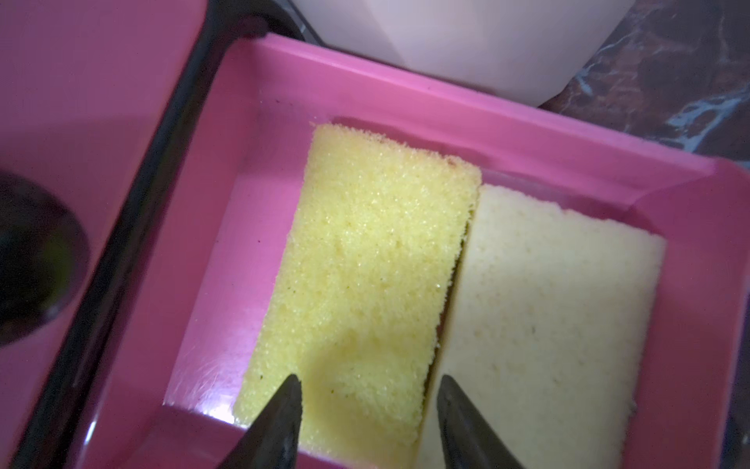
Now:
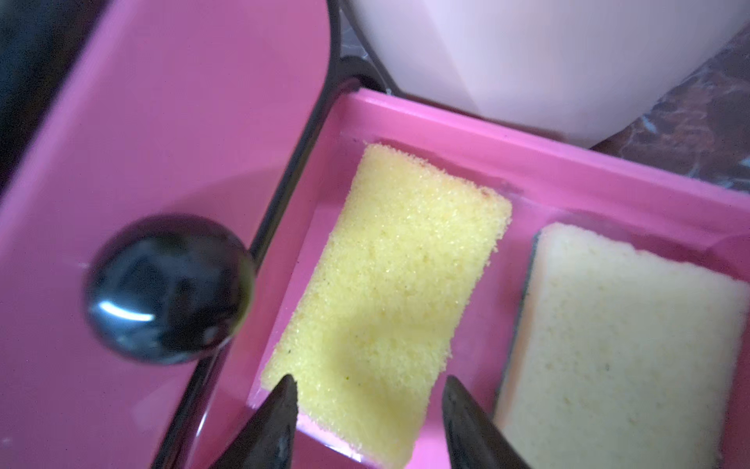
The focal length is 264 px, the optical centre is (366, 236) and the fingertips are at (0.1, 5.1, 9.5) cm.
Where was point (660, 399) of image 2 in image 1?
[582, 357]
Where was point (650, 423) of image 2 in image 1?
[573, 381]
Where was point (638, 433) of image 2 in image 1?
[562, 392]
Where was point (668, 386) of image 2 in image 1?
[590, 343]
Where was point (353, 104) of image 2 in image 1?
[265, 55]
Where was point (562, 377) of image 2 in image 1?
[490, 344]
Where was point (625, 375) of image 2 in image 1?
[550, 336]
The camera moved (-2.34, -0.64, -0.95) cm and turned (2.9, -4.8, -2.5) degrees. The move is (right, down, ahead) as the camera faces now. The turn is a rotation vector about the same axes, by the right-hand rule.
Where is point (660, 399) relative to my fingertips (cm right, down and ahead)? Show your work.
Same point in image 1: (582, 357)
Lens distortion: small
With the camera's turn undone = (582, 357) rotated by (-2.9, 4.8, 2.5) degrees = (622, 395)
Shift in x = 622 - 660 = -38 px
Pixels from centre = 622 - 366 = 256 px
Depth = (focal length * move right - pixels from centre * move ahead) / shift = (264 * (-2.34) - 256 * (-0.95)) / (-38) = (-617.76 - (-243.2)) / (-38) = -374.56 / (-38) = 9.9 cm
Right of the camera ~ 11.0 cm
Down from the camera ~ 5.7 cm
From the fingertips = (right, down, depth) - fingertips = (11.0, 5.7, 9.9) - (0.1, 5.1, 9.5) = (10.9, 0.6, 0.4) cm
Would closing now pinch that exact spot? no
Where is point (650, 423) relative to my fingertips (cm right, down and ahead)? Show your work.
Same point in image 1: (573, 381)
Lens distortion: small
With the camera's turn undone = (573, 381) rotated by (-2.9, 4.8, 2.5) degrees = (611, 421)
Shift in x = 611 - 650 = -39 px
Pixels from centre = 611 - 366 = 245 px
Depth = (focal length * move right - pixels from centre * move ahead) / shift = (264 * (-2.34) - 245 * (-0.95)) / (-39) = (-617.76 - (-232.75)) / (-39) = -385.01 / (-39) = 9.9 cm
Right of the camera ~ 10.7 cm
Down from the camera ~ 6.5 cm
From the fingertips = (right, down, depth) - fingertips = (10.7, 6.5, 9.9) - (0.1, 5.1, 9.5) = (10.6, 1.4, 0.4) cm
Would closing now pinch that exact spot? no
